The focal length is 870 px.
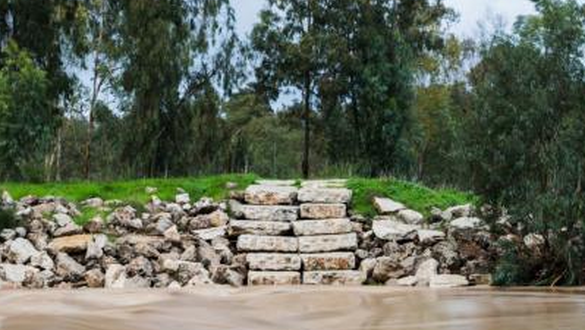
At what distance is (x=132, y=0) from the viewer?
26.0 m

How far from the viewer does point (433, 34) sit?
1225 inches

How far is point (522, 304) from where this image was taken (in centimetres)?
1102

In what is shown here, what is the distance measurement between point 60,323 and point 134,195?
40.6ft

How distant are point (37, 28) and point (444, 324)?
2355 cm

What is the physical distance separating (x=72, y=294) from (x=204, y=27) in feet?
51.2

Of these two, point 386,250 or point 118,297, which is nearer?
point 118,297

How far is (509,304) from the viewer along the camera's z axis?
11.0 m

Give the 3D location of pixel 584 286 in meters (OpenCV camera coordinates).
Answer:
(4.99, 2.08, 14.71)

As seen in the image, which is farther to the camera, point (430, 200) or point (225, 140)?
point (225, 140)

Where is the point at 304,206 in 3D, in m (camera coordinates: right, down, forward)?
(0.26, 0.92, 19.27)

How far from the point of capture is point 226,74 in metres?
27.9

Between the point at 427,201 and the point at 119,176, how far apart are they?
11.0 meters

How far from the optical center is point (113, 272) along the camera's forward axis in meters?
16.1

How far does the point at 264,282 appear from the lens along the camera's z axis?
54.9 feet

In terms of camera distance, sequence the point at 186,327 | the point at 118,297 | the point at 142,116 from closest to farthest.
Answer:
the point at 186,327, the point at 118,297, the point at 142,116

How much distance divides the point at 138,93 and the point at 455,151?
12.8 metres

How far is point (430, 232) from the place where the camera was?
17364 millimetres

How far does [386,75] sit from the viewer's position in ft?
89.6

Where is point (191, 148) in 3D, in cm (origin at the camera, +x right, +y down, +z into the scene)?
(-314, -49, 2705)

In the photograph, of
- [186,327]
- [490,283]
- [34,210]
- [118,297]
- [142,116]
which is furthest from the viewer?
[142,116]

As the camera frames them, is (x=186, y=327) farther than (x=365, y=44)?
No

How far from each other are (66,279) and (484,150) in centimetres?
801
